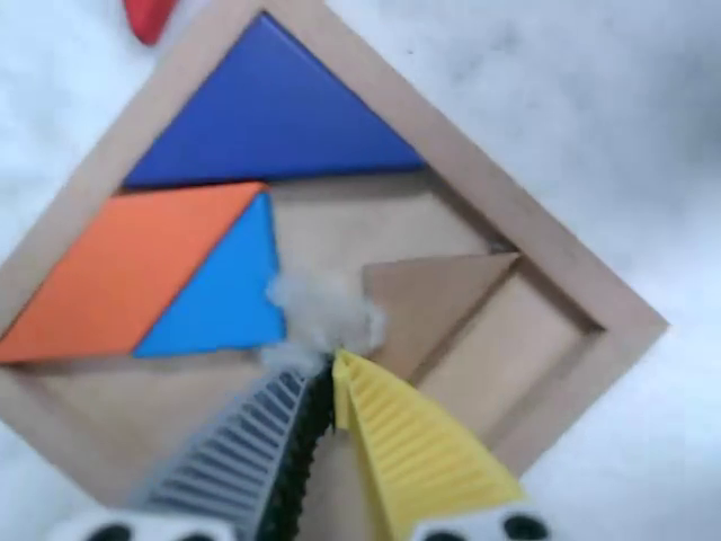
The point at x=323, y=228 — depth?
The camera is 121 mm from the point at x=323, y=228.
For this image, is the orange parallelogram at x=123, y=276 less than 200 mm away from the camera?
Yes.
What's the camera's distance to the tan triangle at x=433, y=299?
It's roughly 120 mm from the lens.
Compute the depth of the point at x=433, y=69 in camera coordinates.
I'd estimate 116 mm.
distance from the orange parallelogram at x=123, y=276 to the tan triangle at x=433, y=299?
About 70 mm, straight-line.
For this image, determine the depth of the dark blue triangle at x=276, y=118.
Roughly 109 mm from the viewpoint.
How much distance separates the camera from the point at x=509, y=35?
The camera is 115 mm from the point at x=509, y=35.
